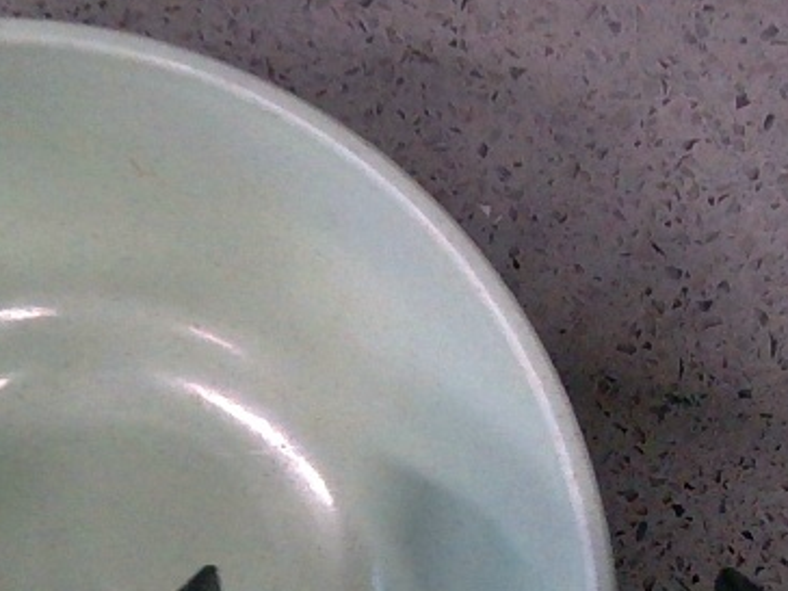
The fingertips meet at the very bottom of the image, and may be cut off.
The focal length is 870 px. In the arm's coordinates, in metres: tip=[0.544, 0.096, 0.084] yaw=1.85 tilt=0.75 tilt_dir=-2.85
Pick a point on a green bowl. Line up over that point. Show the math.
Green bowl: at (68, 321)
Going straight down, the gripper lands at: (433, 589)
Error right in the image ≈ -0.055 m
Error up in the image ≈ 0.039 m
Image right, in the arm's axes = (cos(yaw), sin(yaw)) = (cos(1.85), sin(1.85)) = (-0.276, 0.961)
Image up, in the arm's axes = (-sin(yaw), cos(yaw)) = (-0.961, -0.276)
Move = error right · image right + error up · image up = -0.055 · (-0.276, 0.961) + 0.039 · (-0.961, -0.276) = (-0.022, -0.064) m
New position = tip + move = (0.544, 0.096) + (-0.022, -0.064) = (0.522, 0.032) m
Length of the move = √((-0.022)² + (-0.064)²) = 0.068 m
Lined up to begin with (within 0.02 m)? 0.068 ≥ 0.02, so no
